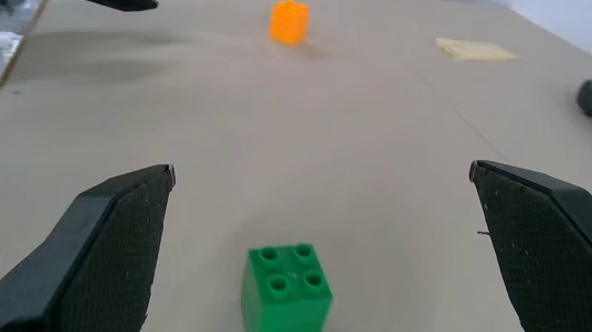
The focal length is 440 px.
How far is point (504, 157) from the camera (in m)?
0.376
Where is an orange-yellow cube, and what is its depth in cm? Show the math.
Location: (291, 14)
Edge pixels: (286, 43), (292, 0)
Span in the image = sqrt((292 - 286)^2 + (43 - 0)^2) = 43 px
True span: about 4.8 cm
Distance from the camera = focal length * true span / span in the image = 440 * 4.8 / 43 = 49.1 cm
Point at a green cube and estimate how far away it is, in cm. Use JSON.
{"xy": [285, 299], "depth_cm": 17.6}
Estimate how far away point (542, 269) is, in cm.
7.5
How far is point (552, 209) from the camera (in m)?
0.073
